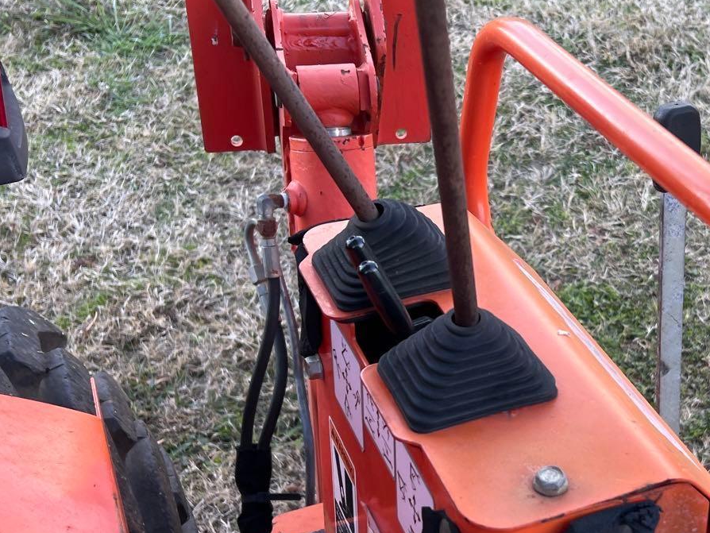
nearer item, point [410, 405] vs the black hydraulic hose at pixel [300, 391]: point [410, 405]
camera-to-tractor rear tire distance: 1.64 m
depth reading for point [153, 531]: 1.73 m
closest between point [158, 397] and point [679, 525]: point [679, 525]
